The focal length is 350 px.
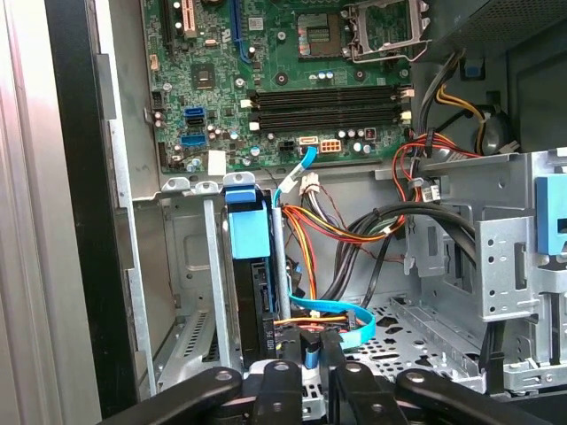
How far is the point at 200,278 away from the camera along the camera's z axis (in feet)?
1.166

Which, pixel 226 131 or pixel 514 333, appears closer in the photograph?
pixel 514 333

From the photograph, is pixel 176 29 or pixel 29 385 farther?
pixel 29 385

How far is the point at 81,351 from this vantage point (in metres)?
0.356

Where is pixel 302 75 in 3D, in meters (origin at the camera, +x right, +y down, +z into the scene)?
(0.018, -0.135, 0.334)

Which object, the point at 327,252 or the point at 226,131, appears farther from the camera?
the point at 327,252

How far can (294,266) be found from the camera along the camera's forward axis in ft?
1.146

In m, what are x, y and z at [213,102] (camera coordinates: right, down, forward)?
(-0.066, -0.108, 0.330)

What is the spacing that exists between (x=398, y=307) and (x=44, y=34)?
43.2cm

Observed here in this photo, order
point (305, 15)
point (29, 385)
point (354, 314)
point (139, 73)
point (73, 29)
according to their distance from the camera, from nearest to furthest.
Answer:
point (73, 29) → point (354, 314) → point (139, 73) → point (305, 15) → point (29, 385)

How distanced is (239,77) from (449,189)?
8.48 inches

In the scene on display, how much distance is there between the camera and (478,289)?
0.697ft

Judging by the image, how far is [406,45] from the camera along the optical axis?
32.0 centimetres

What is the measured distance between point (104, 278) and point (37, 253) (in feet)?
0.745

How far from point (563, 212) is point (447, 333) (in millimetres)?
138

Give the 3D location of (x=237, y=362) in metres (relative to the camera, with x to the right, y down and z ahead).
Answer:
(-0.027, 0.087, 0.207)

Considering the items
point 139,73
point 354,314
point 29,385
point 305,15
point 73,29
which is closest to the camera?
point 73,29

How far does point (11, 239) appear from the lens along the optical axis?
0.341 meters

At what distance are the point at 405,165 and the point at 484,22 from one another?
0.132 metres

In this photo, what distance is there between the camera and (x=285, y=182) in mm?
288

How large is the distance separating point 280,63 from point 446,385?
308mm

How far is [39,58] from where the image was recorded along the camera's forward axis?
0.332 meters

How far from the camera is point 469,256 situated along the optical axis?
0.805ft
